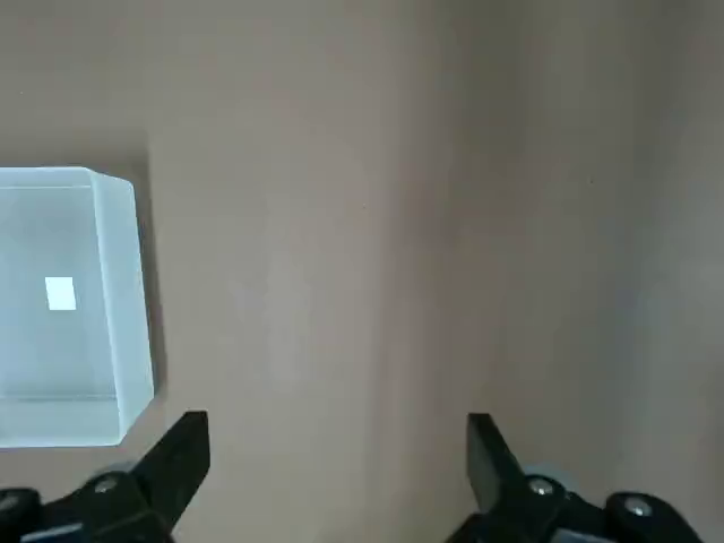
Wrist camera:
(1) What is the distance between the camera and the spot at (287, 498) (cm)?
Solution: 63.1 centimetres
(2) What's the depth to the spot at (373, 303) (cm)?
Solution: 58.9 centimetres
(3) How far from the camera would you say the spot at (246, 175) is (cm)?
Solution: 56.3 centimetres
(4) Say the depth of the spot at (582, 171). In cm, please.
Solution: 56.7 centimetres
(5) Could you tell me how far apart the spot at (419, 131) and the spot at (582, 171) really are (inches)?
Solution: 8.6 inches
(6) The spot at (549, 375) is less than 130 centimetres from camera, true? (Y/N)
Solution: Y
